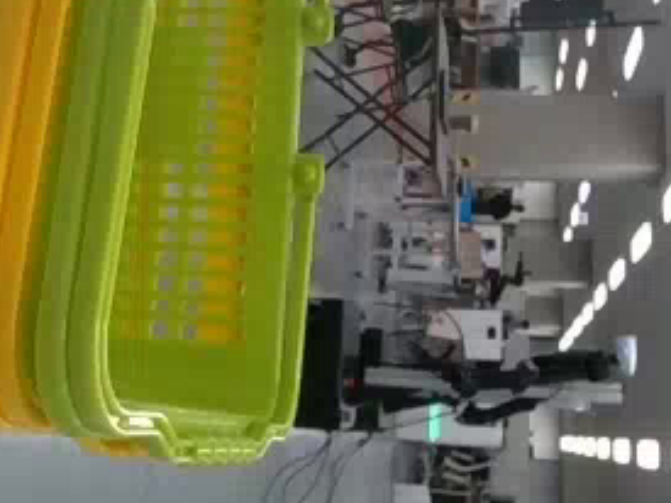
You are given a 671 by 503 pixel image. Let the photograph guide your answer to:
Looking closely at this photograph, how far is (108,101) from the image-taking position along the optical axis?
0.823 feet

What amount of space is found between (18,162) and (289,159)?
0.255m

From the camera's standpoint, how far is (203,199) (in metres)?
0.495

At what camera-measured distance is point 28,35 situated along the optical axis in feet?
0.848

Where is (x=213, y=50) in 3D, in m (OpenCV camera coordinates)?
(-0.066, -0.109, 0.510)

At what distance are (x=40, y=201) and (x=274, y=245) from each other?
246 mm

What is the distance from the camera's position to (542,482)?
914.4cm

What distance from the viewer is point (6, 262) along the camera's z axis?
249mm

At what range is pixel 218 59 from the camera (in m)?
0.509

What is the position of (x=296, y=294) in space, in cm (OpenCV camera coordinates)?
(-2.1, 2.1, 49.5)

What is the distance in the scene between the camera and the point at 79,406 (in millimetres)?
245

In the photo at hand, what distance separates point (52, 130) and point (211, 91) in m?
0.257

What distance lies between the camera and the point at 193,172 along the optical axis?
498mm

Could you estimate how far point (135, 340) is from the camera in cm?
48.2

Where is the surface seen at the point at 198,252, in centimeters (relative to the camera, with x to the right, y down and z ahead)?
(-7.0, 0.0, 49.1)

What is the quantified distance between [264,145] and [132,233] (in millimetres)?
83

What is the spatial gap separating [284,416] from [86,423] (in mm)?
234
